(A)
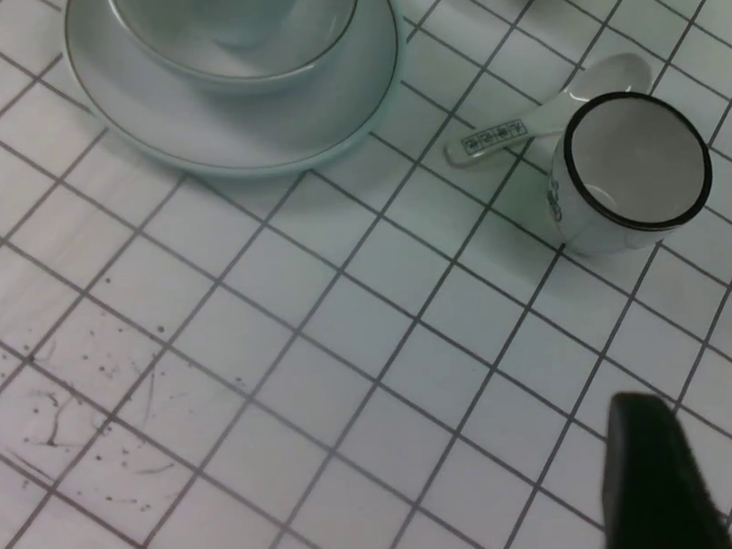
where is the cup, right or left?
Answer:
right
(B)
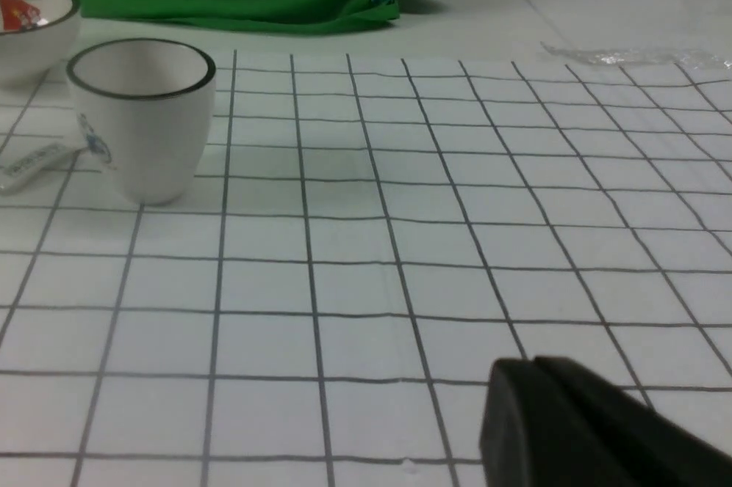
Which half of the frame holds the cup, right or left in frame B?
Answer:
left
